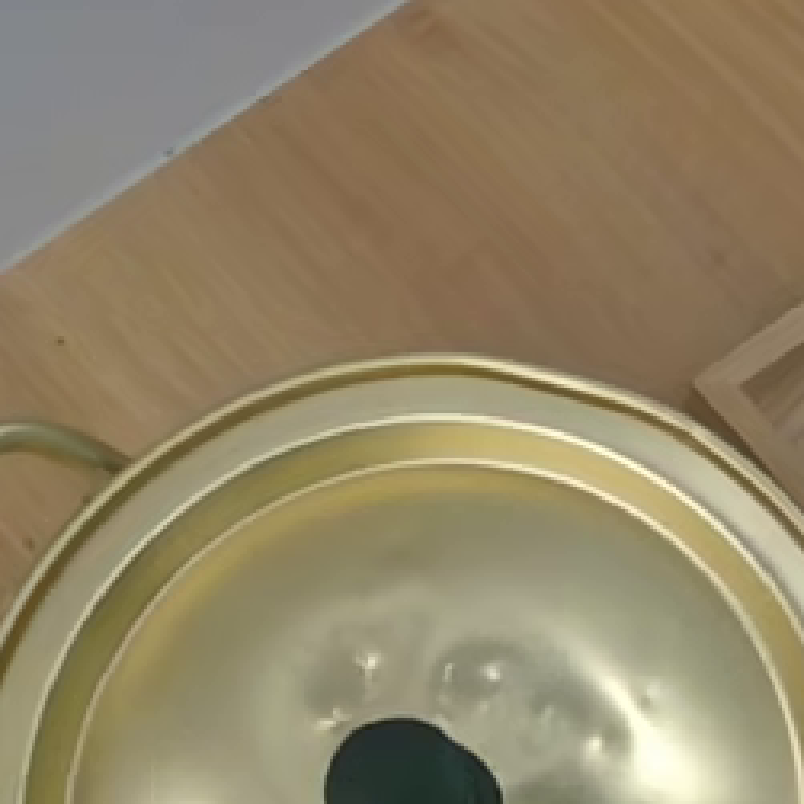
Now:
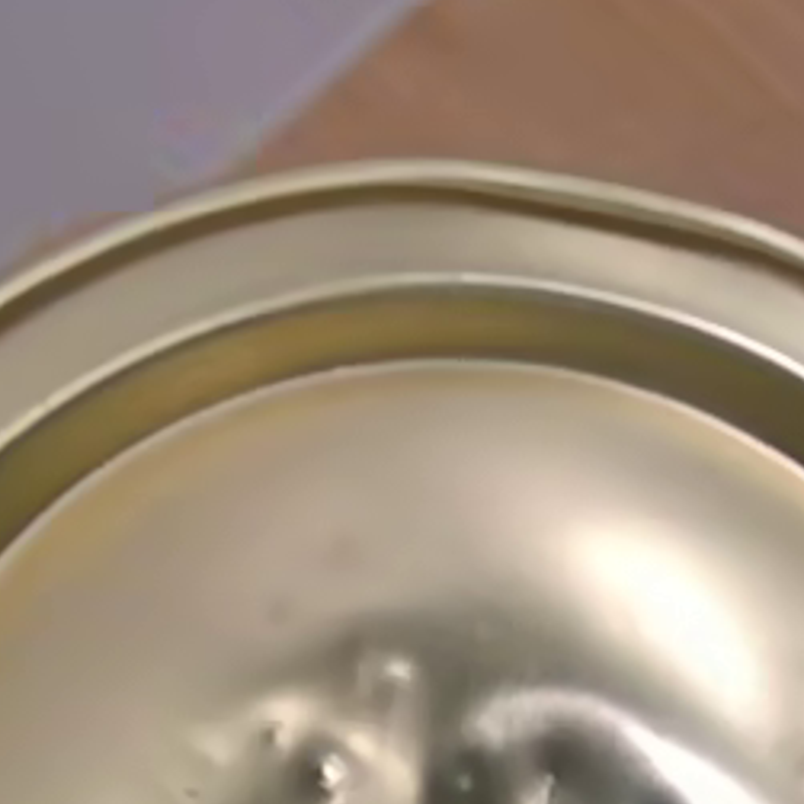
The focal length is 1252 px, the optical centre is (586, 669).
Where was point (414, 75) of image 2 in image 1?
[401, 57]
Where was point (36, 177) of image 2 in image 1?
[36, 116]
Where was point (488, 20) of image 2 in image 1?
[474, 17]
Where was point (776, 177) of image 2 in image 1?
[729, 171]
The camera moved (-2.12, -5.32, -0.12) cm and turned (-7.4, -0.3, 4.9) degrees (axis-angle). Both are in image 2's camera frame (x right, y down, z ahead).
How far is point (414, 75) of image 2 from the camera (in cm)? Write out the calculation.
In image 1: (401, 57)
Lens distortion: small
Without the rotation = (401, 57) rotated by (7.4, 0.3, -4.9) degrees = (331, -137)
Disparity in y = -137 - 75 = -212 px
Pixels from centre = -137 - 669 = -806 px
Depth = (focal length × move down - pixels from centre × move ahead) / disparity = (1252 × (-5.32) - (-806) × (-0.12)) / (-212) = (-6660.64 - 96.72) / (-212) = -6757.36 / (-212) = 31.9 cm
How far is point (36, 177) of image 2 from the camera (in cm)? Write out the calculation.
In image 1: (36, 116)
Lens distortion: too large to triangulate
Depth ≈ 31.5 cm
